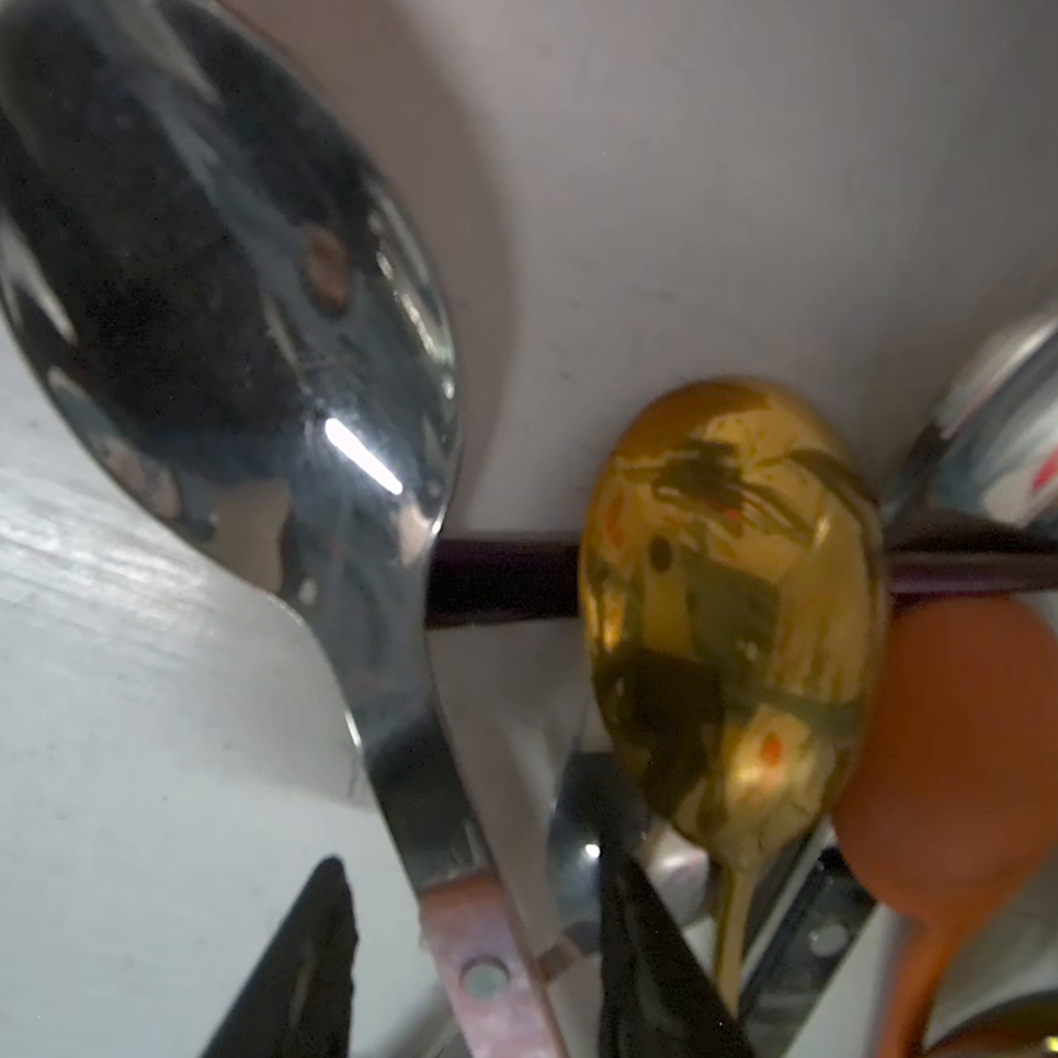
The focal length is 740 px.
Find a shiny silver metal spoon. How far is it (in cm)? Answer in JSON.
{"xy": [215, 291], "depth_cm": 6.9}
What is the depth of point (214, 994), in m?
0.12
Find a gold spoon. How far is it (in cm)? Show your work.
Location: (734, 596)
Opposite edges: (598, 704), (872, 680)
Size in the image = sqrt((872 - 598)^2 + (704 - 680)^2) = 275 px
Physical size ≈ 3.2 cm
Distance = focal length * physical size / size in the image = 740 * 3.2 / 275 = 8.6 cm
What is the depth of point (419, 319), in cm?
7.3
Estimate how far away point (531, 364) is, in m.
0.09
